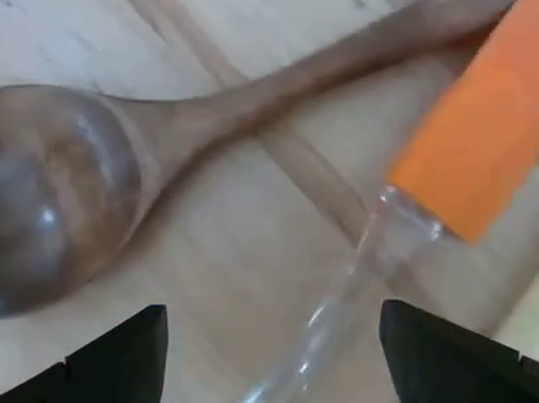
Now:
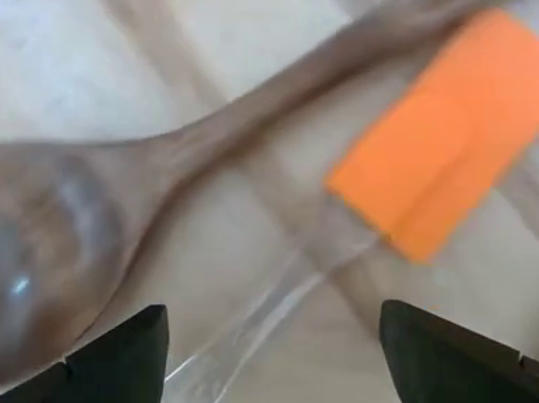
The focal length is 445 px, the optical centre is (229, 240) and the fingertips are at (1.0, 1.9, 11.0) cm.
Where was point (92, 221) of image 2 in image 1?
[114, 170]
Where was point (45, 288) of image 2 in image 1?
[67, 227]
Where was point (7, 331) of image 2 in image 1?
[32, 262]
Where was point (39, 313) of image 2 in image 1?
[61, 248]
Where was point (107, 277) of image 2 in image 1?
[124, 227]
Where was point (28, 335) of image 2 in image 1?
[51, 267]
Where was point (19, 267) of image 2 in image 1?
[43, 206]
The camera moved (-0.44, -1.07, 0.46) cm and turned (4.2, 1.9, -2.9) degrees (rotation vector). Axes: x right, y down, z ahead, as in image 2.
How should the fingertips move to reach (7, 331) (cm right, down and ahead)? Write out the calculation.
In image 1: (32, 262)
Lens distortion: small
With the camera's turn undone = (32, 262) rotated by (-4.2, -1.9, 2.9) degrees = (11, 285)
Disparity in y = 285 - 331 = -46 px
Pixels from centre = 285 - 240 = 45 px
Depth = (focal length × move down - pixels from centre × move ahead) / disparity = (445 × (-1.07) - 45 × 0.46) / (-46) = (-476.15 - 20.7) / (-46) = -496.85 / (-46) = 10.8 cm
Right of the camera = (x - centre x) × depth / focal length = (7 - 229) × 10.8 / 445 = -5.4 cm
Down from the camera = (y - centre y) × depth / focal length = (331 - 240) × 10.8 / 445 = 2.2 cm
Offset = (right, down, depth) - fingertips = (-5.4, 2.2, 10.8) - (1.0, 1.9, 11.0) = (-6.4, 0.3, -0.2) cm
Is that point where the fingertips would close? no
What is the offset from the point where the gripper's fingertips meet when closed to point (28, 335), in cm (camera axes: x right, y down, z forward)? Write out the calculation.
In image 1: (51, 267)
Lens distortion: small
With the camera's turn undone = (51, 267) rotated by (-4.2, -1.9, 2.9) degrees = (30, 291)
Disparity in y = 291 - 335 = -44 px
Pixels from centre = 291 - 240 = 51 px
Depth = (focal length × move down - pixels from centre × move ahead) / disparity = (445 × (-1.07) - 51 × 0.46) / (-44) = (-476.15 - 23.46) / (-44) = -499.61 / (-44) = 11.4 cm
Right of the camera = (x - centre x) × depth / focal length = (28 - 229) × 11.4 / 445 = -5.1 cm
Down from the camera = (y - centre y) × depth / focal length = (335 - 240) × 11.4 / 445 = 2.4 cm
Offset = (right, down, depth) - fingertips = (-5.1, 2.4, 11.4) - (1.0, 1.9, 11.0) = (-6.1, 0.5, 0.4) cm
Is that point where the fingertips would close? no
